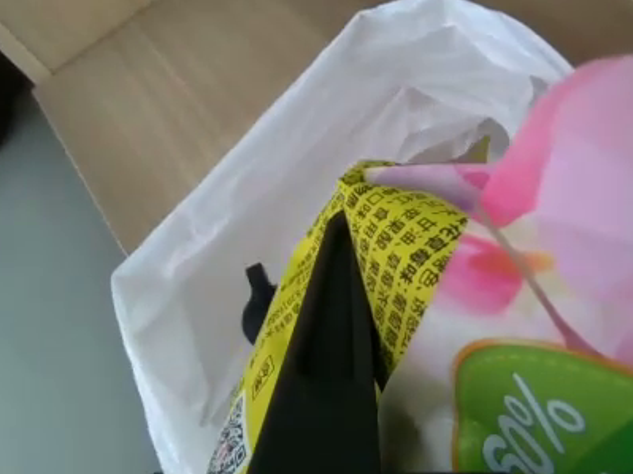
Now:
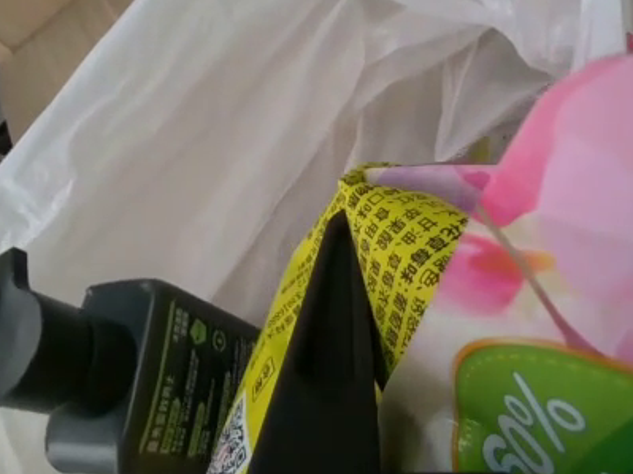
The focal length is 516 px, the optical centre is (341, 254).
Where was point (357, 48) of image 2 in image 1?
[403, 125]
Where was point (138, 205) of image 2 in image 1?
[264, 228]
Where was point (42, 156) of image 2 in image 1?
[215, 196]
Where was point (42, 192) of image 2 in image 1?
[211, 220]
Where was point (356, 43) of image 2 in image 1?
[403, 121]
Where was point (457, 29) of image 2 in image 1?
[468, 117]
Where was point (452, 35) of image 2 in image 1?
[465, 121]
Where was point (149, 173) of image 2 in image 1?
[274, 207]
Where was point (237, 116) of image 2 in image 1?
[329, 169]
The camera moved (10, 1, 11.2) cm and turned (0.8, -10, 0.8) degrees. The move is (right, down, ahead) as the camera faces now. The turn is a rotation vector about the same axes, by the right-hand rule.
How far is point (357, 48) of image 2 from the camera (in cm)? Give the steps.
In image 1: (403, 125)
Lens distortion: small
Without the rotation = (403, 125) rotated by (-0.8, 10, -0.8) degrees = (495, 127)
Shift in x = 495 - 357 = 138 px
Pixels from centre = 495 - 341 = 154 px
Depth = (focal length * move right - pixels from centre * move ahead) / shift = (516 * 10 - 154 * 11.2) / 138 = (5160 - 1724.8) / 138 = 3435.2 / 138 = 24.9 cm
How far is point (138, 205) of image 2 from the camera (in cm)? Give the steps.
In image 1: (264, 228)
Lens distortion: small
Without the rotation = (264, 228) rotated by (-0.8, 10, -0.8) degrees = (354, 236)
Shift in x = 354 - 138 = 216 px
Pixels from centre = 354 - 341 = 13 px
Depth = (focal length * move right - pixels from centre * move ahead) / shift = (516 * 10 - 13 * 11.2) / 216 = (5160 - 145.6) / 216 = 5014.4 / 216 = 23.2 cm
